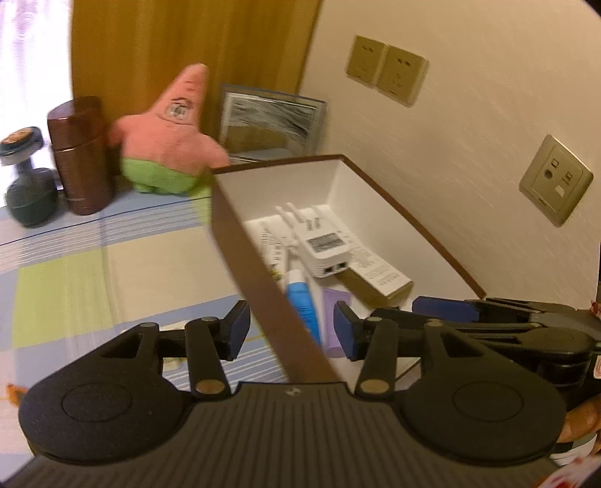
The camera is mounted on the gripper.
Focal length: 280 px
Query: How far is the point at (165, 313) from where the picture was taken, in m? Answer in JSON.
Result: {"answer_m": 0.331}
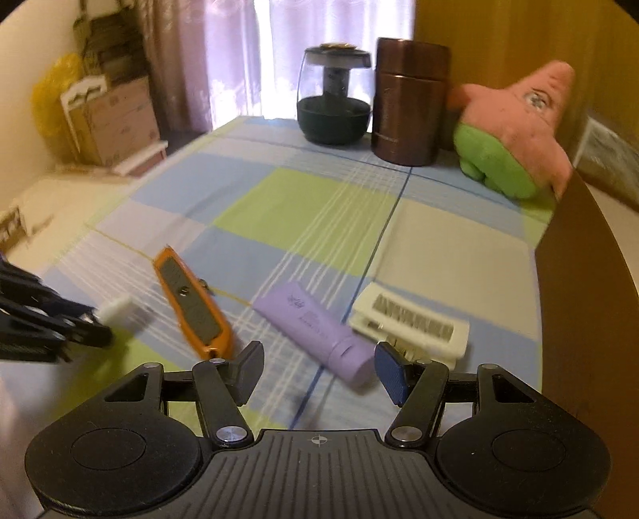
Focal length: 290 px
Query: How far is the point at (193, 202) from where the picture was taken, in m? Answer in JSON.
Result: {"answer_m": 0.347}
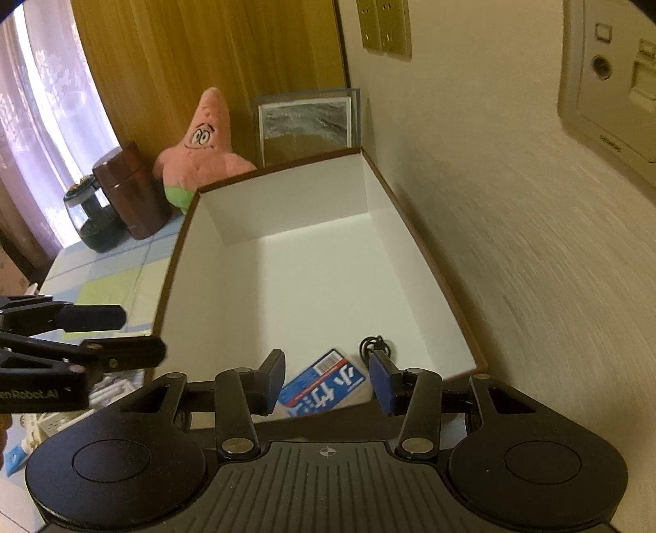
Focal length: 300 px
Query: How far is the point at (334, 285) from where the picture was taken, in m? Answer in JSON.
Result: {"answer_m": 0.393}
